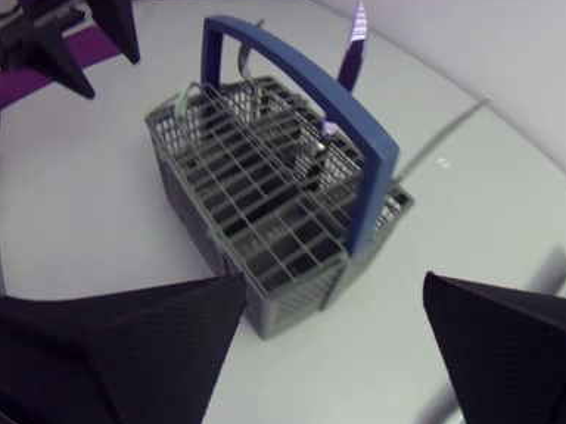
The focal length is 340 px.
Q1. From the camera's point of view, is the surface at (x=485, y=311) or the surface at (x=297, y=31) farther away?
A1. the surface at (x=297, y=31)

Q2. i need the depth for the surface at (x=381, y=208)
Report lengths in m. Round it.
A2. 0.20 m

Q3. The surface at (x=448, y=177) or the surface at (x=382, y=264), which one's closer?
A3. the surface at (x=382, y=264)

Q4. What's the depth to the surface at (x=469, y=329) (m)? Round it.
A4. 0.07 m

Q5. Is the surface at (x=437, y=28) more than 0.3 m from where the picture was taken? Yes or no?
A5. yes

